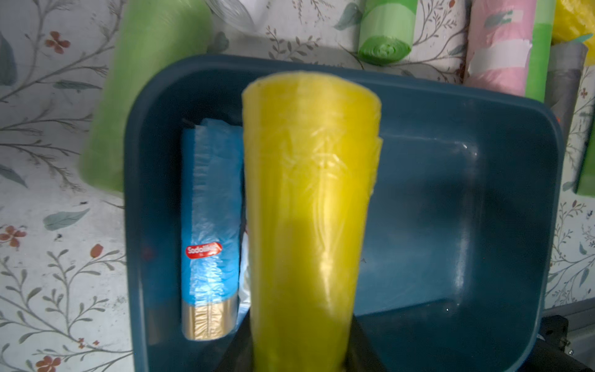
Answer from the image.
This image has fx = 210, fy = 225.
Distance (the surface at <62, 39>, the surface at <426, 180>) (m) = 0.344
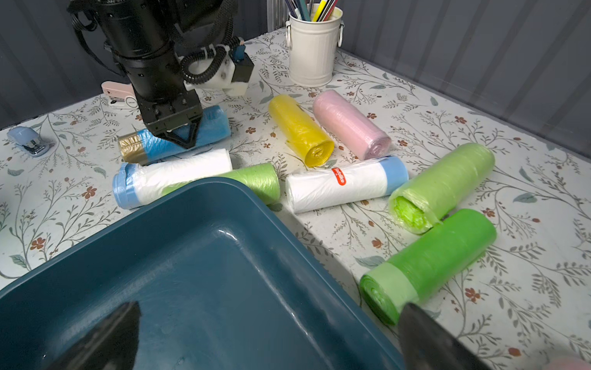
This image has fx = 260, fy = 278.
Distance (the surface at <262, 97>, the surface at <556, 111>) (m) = 0.473
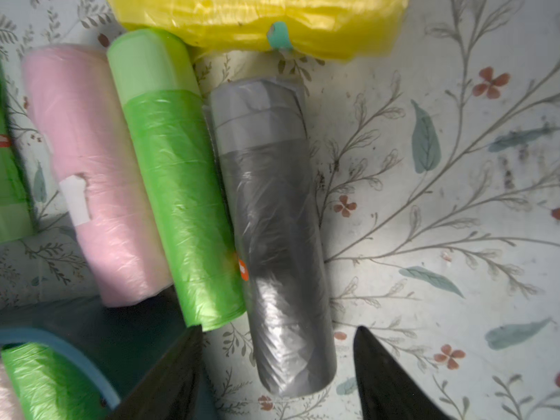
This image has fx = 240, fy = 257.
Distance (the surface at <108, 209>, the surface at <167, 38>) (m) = 0.086
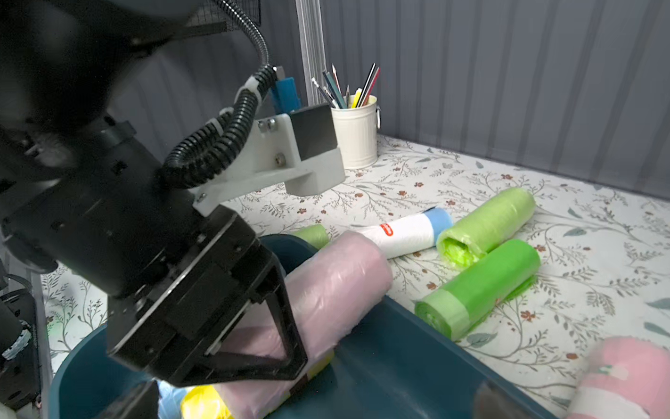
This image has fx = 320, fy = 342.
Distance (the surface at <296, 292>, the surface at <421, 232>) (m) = 0.255
